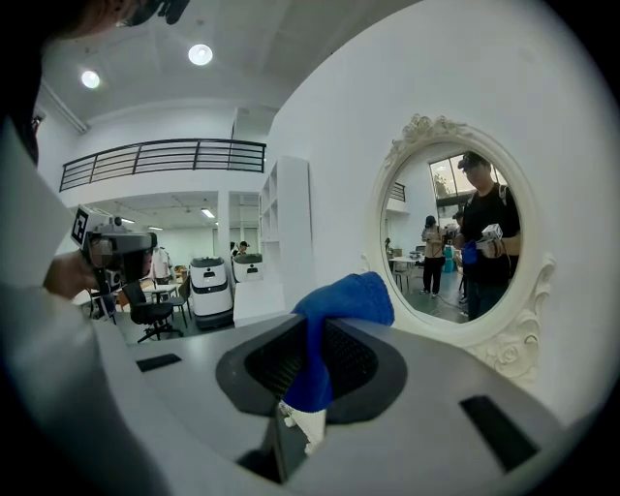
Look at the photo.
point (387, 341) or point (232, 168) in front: Point (387, 341).
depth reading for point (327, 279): 37.3 in.
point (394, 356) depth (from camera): 2.2 in.
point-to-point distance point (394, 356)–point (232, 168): 153.5 in.
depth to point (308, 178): 43.8 in.
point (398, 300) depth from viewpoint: 18.8 in.
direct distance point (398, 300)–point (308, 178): 40.7 in.
